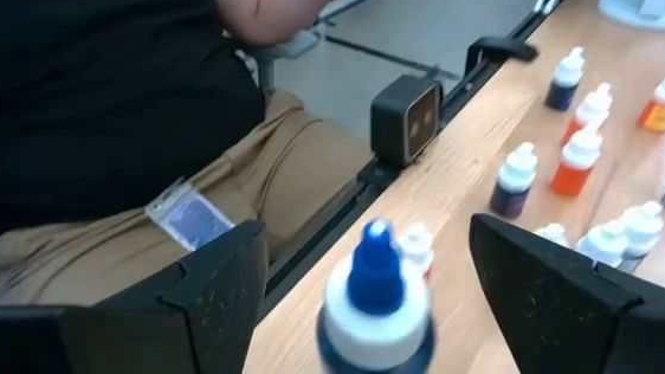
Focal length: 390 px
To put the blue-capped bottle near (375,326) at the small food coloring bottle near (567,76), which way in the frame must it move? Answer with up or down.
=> Up
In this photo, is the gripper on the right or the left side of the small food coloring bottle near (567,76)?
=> Left
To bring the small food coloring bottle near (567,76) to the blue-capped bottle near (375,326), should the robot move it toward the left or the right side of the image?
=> Left
